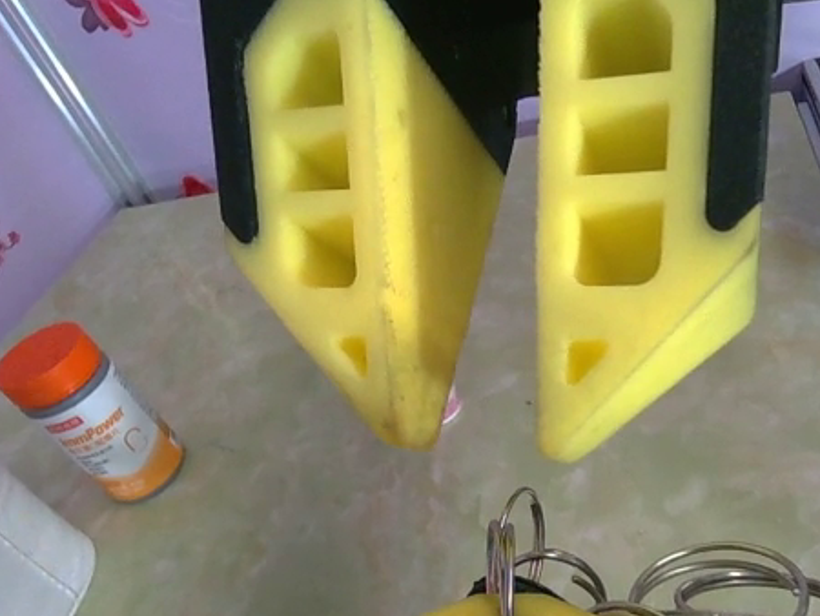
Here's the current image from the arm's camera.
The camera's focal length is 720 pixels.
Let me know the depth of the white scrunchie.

White scrunchie not found.

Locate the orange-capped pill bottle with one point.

92,412

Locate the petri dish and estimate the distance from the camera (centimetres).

Can't see any petri dish.

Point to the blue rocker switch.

No blue rocker switch in this image.

